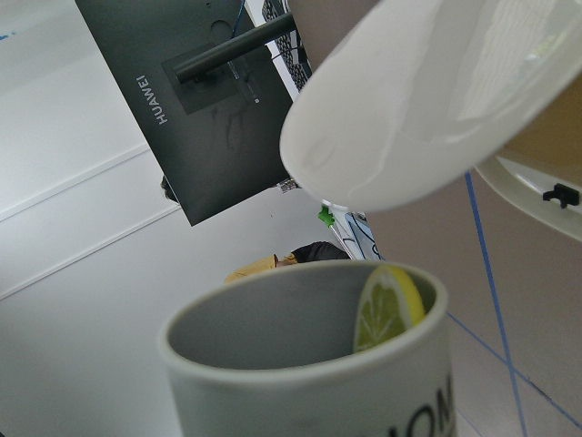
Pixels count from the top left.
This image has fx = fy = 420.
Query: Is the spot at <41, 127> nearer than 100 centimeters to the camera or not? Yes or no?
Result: no
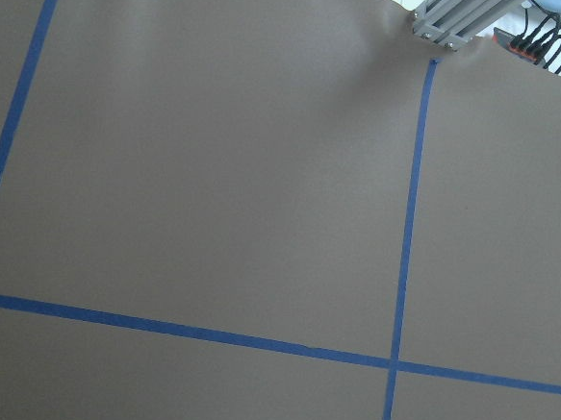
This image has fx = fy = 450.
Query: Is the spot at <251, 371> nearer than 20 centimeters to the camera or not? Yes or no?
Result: no
